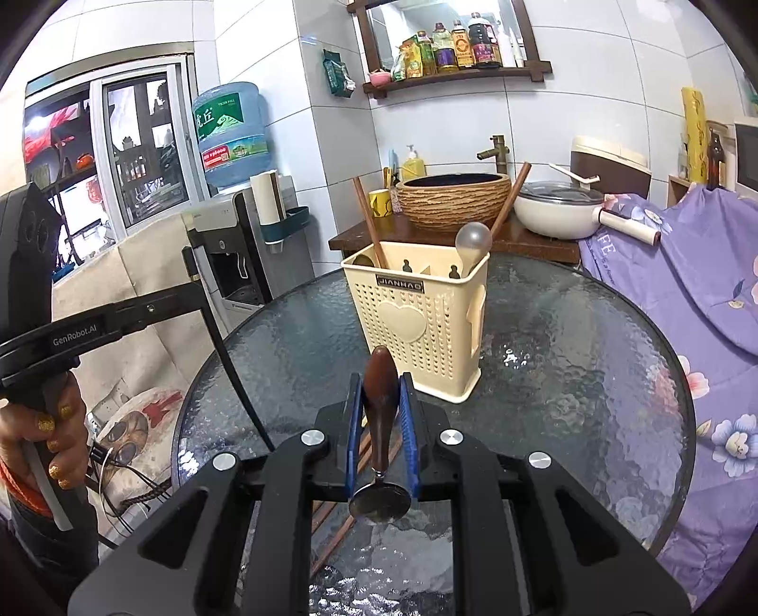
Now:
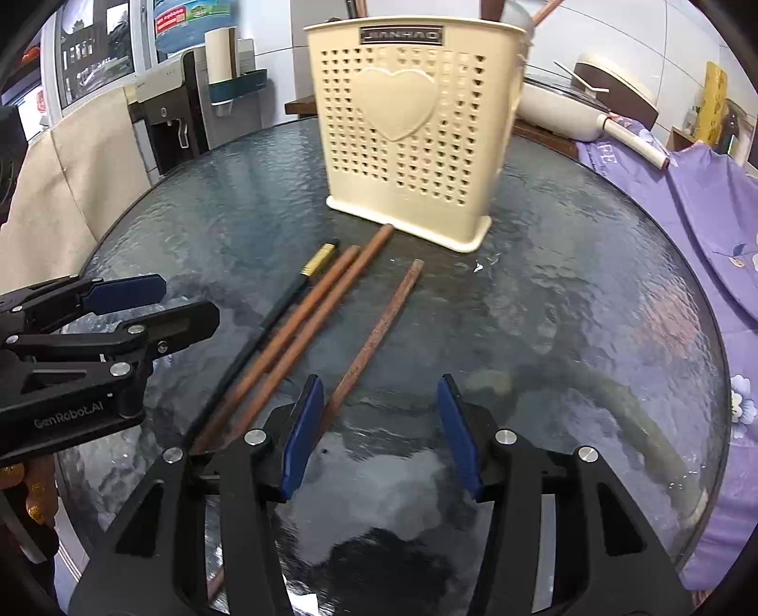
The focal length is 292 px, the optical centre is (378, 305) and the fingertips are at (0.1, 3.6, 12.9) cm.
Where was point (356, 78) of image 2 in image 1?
[378, 305]
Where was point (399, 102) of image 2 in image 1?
[406, 323]
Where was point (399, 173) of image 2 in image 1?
[413, 359]
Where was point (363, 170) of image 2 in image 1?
[392, 354]
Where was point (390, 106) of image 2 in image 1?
[401, 325]
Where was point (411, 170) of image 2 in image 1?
[420, 359]
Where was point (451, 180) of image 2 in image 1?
[442, 365]
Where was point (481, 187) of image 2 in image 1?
[460, 368]
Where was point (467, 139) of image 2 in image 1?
[447, 344]
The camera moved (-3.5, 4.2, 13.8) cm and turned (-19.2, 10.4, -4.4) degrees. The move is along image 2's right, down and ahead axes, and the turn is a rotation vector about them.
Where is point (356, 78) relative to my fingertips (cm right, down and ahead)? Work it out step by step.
Match in image 1: (378, 305)
Lens distortion: too large to triangulate
Depth by eye ≈ 14.1 cm
Right of the camera ≈ -1.4 cm
Down from the camera ≈ -14.2 cm
From the fingertips = (right, down, depth) - fingertips = (-1.4, -14.2, 14.1) - (0.1, 3.6, 12.9) = (-1.5, -17.8, 1.2) cm
Is that point where the fingertips would close? no
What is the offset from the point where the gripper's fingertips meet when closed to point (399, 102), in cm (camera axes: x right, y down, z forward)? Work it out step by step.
Match in image 1: (406, 323)
Lens distortion: too large to triangulate
Depth by eye ≈ 14.1 cm
Right of the camera ≈ 1.2 cm
Down from the camera ≈ -12.0 cm
From the fingertips = (right, down, depth) - fingertips = (1.2, -12.0, 14.1) - (0.1, 3.6, 12.9) = (1.1, -15.6, 1.2) cm
Is that point where the fingertips would close? no
